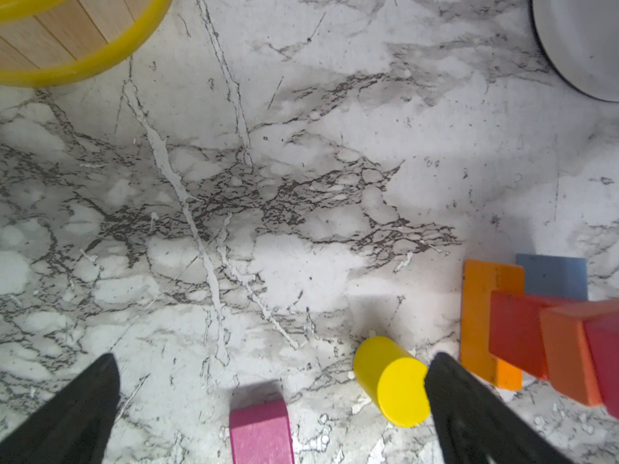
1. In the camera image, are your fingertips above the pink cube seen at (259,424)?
Yes.
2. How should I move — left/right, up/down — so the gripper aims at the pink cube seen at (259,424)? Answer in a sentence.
Before approaching the pink cube seen at (259,424), the arm must first move 0.5 cm left and 7.8 cm down.
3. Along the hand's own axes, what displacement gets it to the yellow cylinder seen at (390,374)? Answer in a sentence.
Move the gripper 5.8 cm right, 5.2 cm down and 3.6 cm forward.
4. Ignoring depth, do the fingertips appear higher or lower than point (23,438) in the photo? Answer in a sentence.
In the photo, the fingertips appear higher than point (23,438).
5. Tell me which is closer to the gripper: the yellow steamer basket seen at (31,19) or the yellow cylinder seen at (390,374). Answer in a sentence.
Of the yellow cylinder seen at (390,374) and the yellow steamer basket, the fingertips are closer to the yellow cylinder.
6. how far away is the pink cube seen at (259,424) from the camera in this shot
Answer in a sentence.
The camera depth at the pink cube seen at (259,424) is 15.6 cm.
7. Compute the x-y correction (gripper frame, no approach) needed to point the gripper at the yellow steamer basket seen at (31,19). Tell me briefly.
Shift 9.7 cm left and 9.0 cm up.
